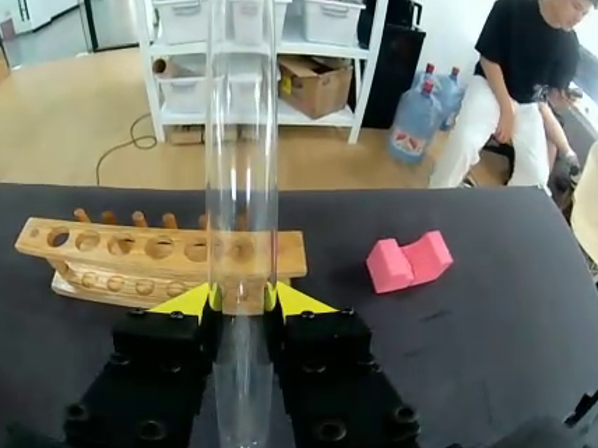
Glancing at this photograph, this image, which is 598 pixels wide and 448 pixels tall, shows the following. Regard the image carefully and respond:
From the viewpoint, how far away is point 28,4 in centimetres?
167.2

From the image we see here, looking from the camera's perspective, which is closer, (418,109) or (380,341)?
(380,341)

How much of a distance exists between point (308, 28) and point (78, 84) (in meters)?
2.14

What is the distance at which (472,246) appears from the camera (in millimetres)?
352

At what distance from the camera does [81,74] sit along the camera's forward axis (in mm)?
1961

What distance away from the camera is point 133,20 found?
2251mm

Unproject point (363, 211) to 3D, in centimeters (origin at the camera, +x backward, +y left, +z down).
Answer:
(-36.3, -8.1, -1.4)

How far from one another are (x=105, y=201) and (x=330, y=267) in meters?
0.28

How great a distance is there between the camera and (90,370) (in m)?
0.19

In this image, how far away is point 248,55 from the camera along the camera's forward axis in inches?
3.41

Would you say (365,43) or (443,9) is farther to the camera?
(443,9)

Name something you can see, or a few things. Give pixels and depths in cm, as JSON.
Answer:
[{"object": "small pink block", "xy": [412, 257], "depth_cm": 30.2}]

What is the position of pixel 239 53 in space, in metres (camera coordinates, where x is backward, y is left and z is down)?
(-0.086, 0.019, -0.057)

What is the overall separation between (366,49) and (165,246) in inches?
57.35

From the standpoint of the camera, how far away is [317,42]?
1.23 m

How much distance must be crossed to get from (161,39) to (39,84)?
2.08 meters

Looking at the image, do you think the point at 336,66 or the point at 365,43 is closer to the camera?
the point at 365,43

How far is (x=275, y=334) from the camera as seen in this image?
9.0 centimetres
